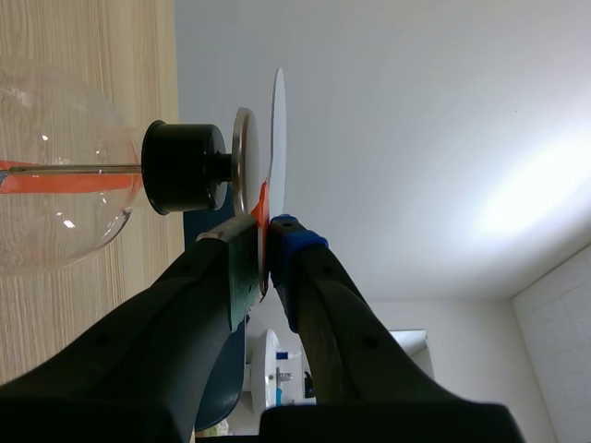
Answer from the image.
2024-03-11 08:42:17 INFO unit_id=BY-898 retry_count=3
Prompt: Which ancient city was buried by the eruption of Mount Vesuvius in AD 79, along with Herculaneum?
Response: The city was Pompeii.

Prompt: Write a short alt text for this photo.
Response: A dark gripper reaches in beside a clear rounded object and a short cylinder, with a pale room behind.

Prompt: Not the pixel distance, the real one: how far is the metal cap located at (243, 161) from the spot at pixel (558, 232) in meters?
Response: ~2.130 metres

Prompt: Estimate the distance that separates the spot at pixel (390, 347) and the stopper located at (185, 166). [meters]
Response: I'd say 0.105 metres.

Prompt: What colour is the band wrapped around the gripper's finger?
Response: Blue

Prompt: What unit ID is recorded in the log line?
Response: The unit ID recorded is BY-898.

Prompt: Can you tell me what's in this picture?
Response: It shows a gripper's two fingers holding something thin near a see-through rounded object with a rod inside, over a wood-grain surface in a room with pale walls.

